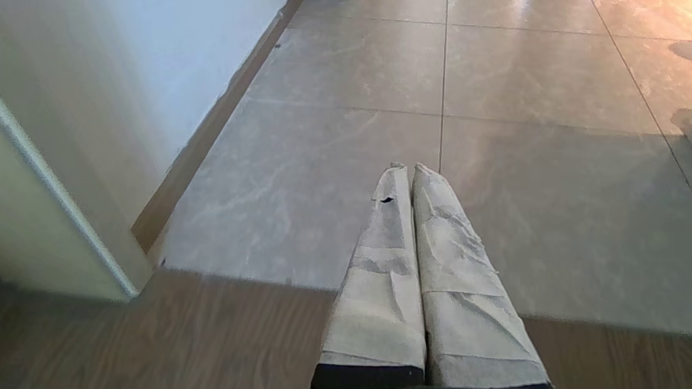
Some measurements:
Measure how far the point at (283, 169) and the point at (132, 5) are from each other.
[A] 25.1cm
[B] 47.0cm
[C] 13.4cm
[B] 47.0cm
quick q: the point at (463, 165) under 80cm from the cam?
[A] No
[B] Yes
[A] No
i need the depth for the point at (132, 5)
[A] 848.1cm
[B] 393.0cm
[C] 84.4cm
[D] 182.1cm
[C] 84.4cm
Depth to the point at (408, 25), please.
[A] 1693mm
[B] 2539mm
[A] 1693mm
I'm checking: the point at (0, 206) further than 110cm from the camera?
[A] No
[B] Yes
[A] No
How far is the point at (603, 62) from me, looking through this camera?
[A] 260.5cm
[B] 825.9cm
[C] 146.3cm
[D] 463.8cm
[C] 146.3cm
